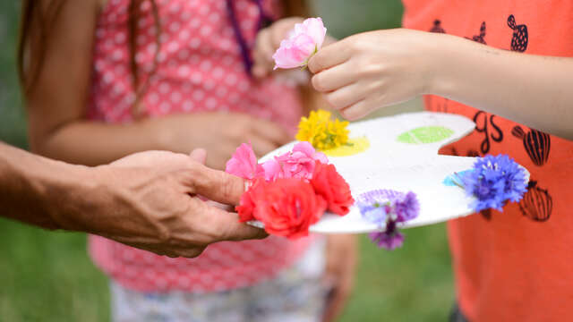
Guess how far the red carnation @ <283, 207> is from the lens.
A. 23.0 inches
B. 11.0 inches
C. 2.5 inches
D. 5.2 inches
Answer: A
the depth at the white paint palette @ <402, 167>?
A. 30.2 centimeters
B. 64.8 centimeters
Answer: B
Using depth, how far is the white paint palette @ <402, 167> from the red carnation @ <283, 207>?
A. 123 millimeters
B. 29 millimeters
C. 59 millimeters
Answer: A
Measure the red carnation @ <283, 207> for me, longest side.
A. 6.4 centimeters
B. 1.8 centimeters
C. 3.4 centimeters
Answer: A
